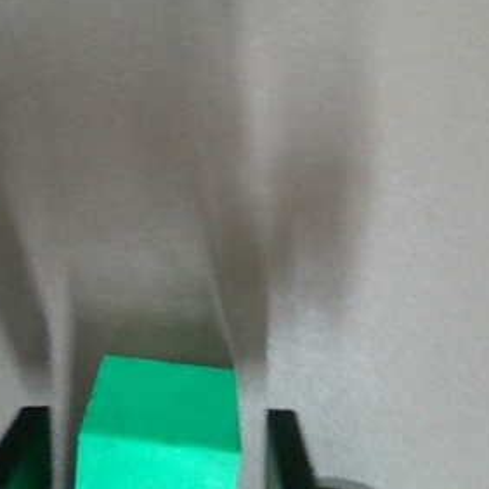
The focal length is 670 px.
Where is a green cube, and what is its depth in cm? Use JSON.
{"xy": [156, 475], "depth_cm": 13.1}
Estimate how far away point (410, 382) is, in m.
0.170
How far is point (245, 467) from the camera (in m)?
0.178
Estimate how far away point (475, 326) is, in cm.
16.7
